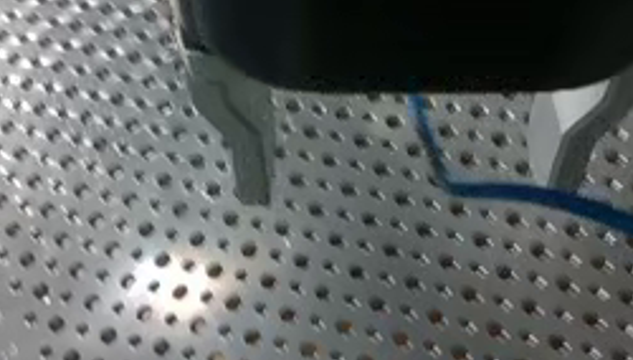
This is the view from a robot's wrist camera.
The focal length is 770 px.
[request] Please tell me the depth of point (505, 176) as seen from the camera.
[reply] 384 mm.
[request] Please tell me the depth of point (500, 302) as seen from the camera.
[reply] 370 mm.
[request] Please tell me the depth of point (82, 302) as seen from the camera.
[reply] 394 mm.
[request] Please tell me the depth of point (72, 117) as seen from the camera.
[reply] 435 mm.
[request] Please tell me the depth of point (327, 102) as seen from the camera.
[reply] 414 mm.
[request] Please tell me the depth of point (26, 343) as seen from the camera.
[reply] 390 mm.
